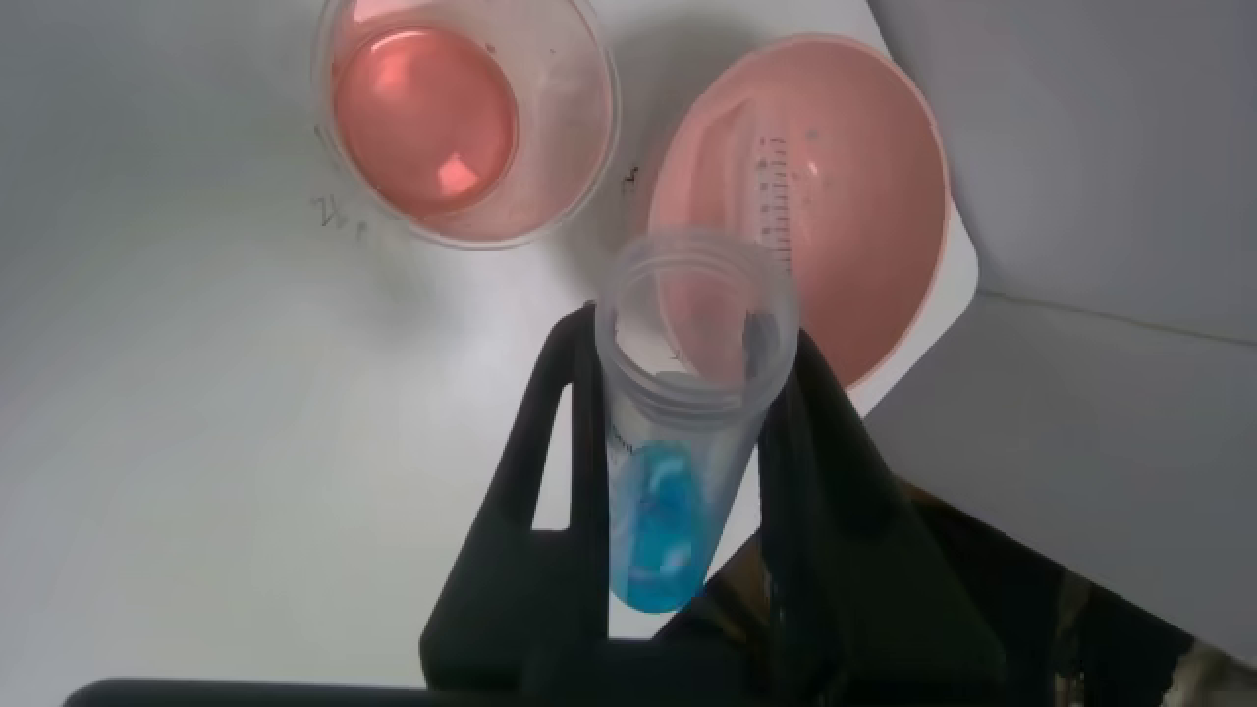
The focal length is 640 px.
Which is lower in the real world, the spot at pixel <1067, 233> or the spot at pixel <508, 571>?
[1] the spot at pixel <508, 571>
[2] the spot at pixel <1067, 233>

[2]

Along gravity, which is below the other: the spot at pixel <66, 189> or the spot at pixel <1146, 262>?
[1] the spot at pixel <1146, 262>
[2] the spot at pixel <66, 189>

[2]

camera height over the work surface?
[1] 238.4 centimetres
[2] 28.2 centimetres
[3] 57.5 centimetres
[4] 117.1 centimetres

[2]

